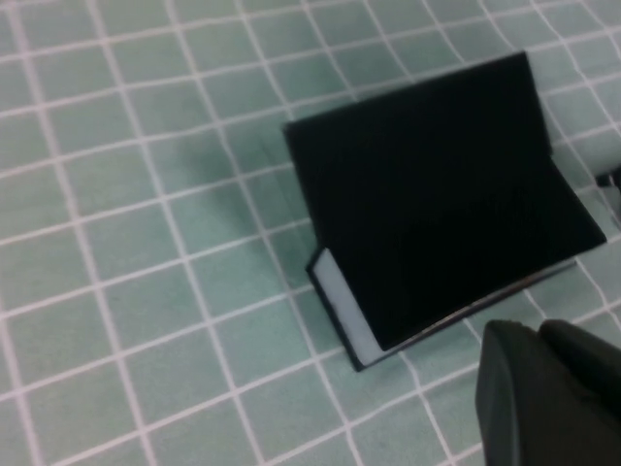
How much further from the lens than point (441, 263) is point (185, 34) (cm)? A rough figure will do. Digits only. 7
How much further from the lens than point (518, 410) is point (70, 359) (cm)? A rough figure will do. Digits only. 22
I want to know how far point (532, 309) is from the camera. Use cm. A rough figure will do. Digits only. 36
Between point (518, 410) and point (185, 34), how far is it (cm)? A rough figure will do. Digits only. 37
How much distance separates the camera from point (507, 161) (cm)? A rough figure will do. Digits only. 34
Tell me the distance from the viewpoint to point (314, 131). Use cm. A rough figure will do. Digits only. 30
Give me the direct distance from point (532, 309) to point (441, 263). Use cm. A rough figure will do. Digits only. 8
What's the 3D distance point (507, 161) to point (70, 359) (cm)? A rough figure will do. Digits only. 26
